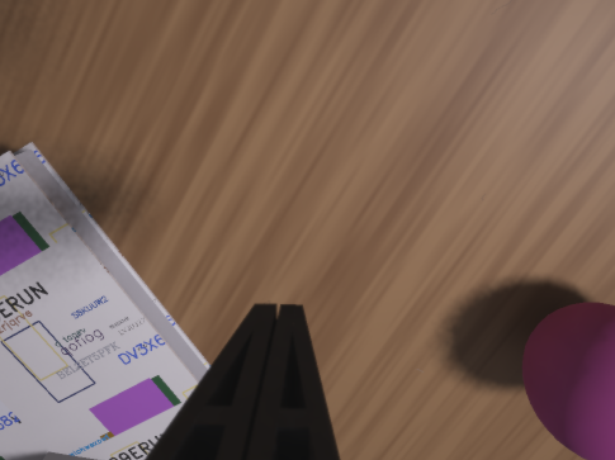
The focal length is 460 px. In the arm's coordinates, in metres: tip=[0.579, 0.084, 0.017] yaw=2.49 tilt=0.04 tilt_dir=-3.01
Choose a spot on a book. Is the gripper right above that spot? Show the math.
Book: pixel (66, 338)
Going straight down, the gripper lands at: (300, 191)
Gap right in the image ~ -0.092 m
Gap up in the image ~ -0.060 m
Image right, in the arm's axes = (cos(yaw), sin(yaw)) = (cos(2.49), sin(2.49)) = (-0.795, 0.606)
Image up, in the arm's axes = (-sin(yaw), cos(yaw)) = (-0.606, -0.795)
Move = gap right * image right + gap up * image up = -0.092 * (-0.795, 0.606) + (-0.060) * (-0.606, -0.795) = (0.109, -0.008) m
Goal = tip + move = (0.579, 0.084) + (0.109, -0.008) = (0.688, 0.076) m
Distance to move = sqrt(0.109**2 + (-0.008)**2) = 0.109 m
Lined up (within 0.02 m)? 0.109 >= 0.02, so no
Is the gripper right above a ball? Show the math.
Ball: pixel (608, 385)
Going straight down, the gripper lands at: (300, 191)
Gap right in the image ~ 0.103 m
Gap up in the image ~ -0.048 m
Image right, in the arm's axes = (cos(yaw), sin(yaw)) = (cos(2.49), sin(2.49)) = (-0.795, 0.606)
Image up, in the arm's axes = (-sin(yaw), cos(yaw)) = (-0.606, -0.795)
Move = gap right * image right + gap up * image up = 0.103 * (-0.795, 0.606) + (-0.048) * (-0.606, -0.795) = (-0.053, 0.101) m
Goal = tip + move = (0.579, 0.084) + (-0.053, 0.101) = (0.526, 0.185) m
Distance to move = sqrt((-0.053)**2 + 0.101**2) = 0.114 m
Lined up (within 0.02 m)? 0.114 >= 0.02, so no
